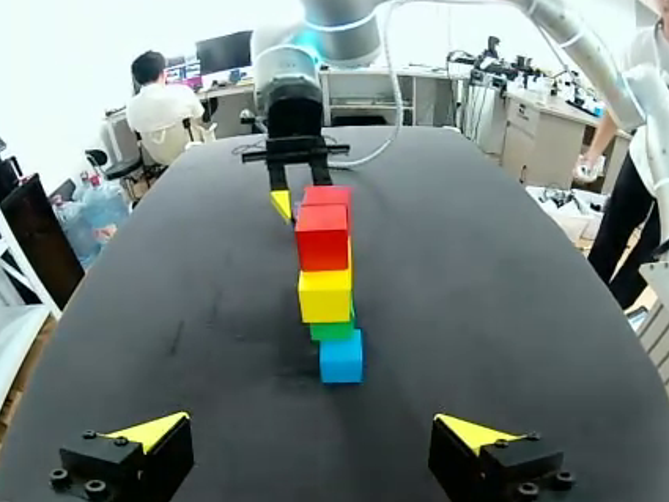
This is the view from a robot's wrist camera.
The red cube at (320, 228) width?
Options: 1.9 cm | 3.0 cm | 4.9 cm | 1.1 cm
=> 3.0 cm
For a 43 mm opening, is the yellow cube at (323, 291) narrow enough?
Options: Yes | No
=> Yes
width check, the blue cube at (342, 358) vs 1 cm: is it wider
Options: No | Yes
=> Yes
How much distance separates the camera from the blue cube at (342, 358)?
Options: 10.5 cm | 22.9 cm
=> 22.9 cm
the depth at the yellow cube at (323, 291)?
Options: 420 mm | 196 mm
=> 196 mm
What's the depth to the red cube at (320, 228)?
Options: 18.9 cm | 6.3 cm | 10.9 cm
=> 18.9 cm
